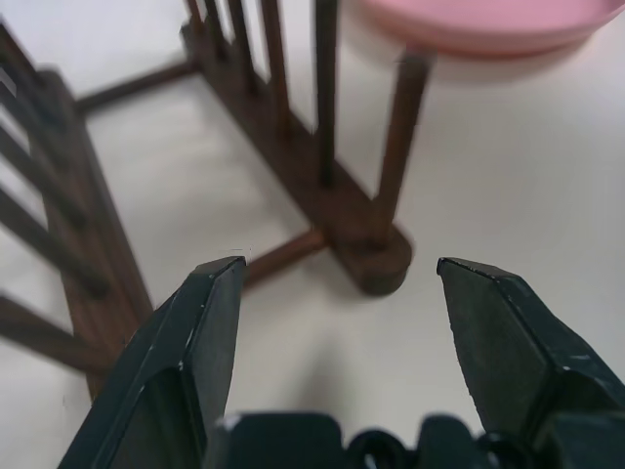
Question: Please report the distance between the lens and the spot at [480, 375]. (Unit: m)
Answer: 0.082 metres

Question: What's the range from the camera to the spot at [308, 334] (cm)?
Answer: 14.9 centimetres

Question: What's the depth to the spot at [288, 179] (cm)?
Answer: 17.7 centimetres

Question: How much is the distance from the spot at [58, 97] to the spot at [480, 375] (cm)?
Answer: 24.1 centimetres

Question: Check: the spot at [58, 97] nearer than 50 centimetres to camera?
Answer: Yes

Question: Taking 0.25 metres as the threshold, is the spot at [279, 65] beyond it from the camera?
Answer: No

